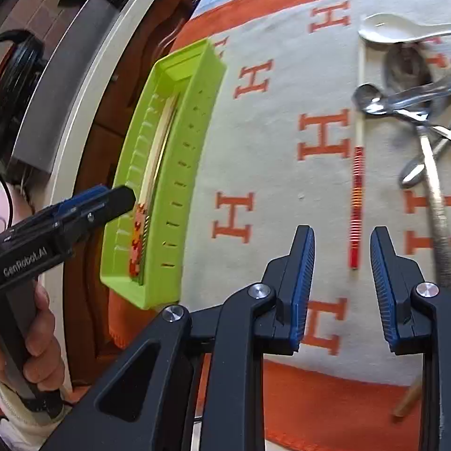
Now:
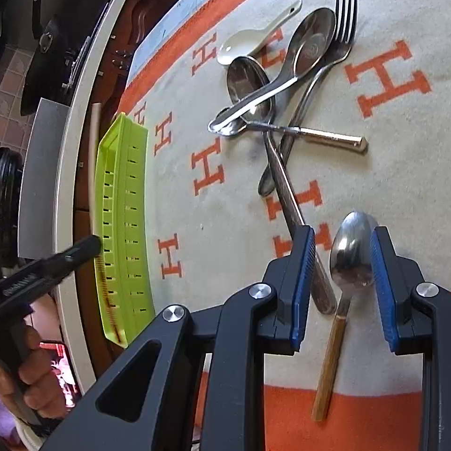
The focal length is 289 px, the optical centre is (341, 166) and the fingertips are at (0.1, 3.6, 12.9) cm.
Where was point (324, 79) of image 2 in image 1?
out of view
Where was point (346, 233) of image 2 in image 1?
out of view
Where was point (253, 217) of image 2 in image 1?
[384, 204]
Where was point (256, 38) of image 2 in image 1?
[413, 30]
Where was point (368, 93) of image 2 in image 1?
out of view
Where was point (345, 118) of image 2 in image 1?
out of view
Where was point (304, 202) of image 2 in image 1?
out of view
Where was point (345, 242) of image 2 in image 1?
out of view
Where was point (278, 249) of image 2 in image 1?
[410, 243]
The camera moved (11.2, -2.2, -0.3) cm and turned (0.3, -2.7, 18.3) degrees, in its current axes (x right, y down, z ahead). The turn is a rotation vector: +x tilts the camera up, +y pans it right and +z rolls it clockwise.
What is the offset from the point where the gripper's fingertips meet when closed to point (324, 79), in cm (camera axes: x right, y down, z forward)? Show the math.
Match in image 1: out of view, so can't triangulate
Estimated depth ≈ 19.8 cm
Right of the camera ≈ -1.1 cm
Down from the camera ≈ -6.2 cm
From the fingertips = (right, down, depth) − fingertips = (-1.1, -6.2, 19.8) − (0.1, 3.6, 12.9) = (-1.2, -9.8, 6.9) cm
Would closing now pinch that exact spot? no
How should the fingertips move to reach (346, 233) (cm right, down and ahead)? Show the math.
Match in image 1: out of view, so can't triangulate
Estimated depth ≈ 15.3 cm
Right of the camera = (x − centre x) × depth / focal length = (346 − 341) × 15.3 / 289 = 0.3 cm
Down from the camera = (y − centre y) × depth / focal length = (233 − 166) × 15.3 / 289 = 3.5 cm
From the fingertips = (right, down, depth) − fingertips = (0.3, 3.5, 15.3) − (0.1, 3.6, 12.9) = (0.2, -0.1, 2.4) cm
Would closing now pinch that exact spot? no
